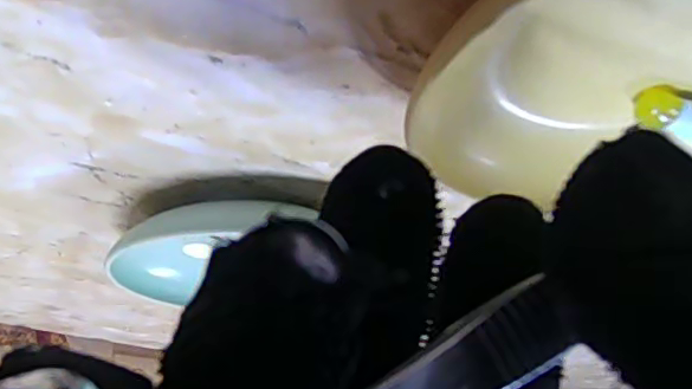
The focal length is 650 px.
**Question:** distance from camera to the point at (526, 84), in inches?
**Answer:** Looks like 5.5 in.

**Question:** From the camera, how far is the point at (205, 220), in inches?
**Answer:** 7.4 in.

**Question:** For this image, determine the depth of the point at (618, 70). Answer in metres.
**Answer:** The depth is 0.138 m.

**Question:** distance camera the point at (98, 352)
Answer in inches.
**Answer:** About 17.8 in.

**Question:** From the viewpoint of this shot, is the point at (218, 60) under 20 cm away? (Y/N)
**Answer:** Y

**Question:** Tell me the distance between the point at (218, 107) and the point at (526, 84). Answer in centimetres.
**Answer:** Roughly 7.1 cm.

